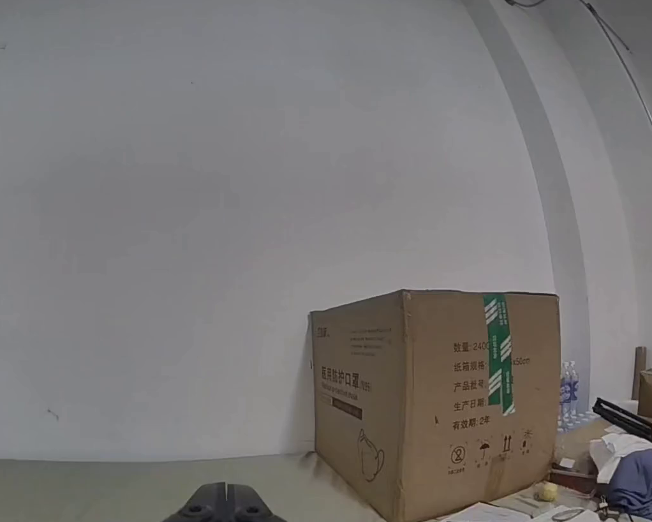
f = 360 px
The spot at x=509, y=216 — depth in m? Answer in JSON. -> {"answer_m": 1.80}
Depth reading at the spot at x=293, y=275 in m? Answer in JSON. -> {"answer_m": 1.29}
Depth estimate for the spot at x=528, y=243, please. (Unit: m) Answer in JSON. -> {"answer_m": 1.82}
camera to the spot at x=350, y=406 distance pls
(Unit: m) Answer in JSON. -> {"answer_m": 0.92}
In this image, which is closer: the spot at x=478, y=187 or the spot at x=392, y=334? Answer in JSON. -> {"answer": "spot at x=392, y=334"}
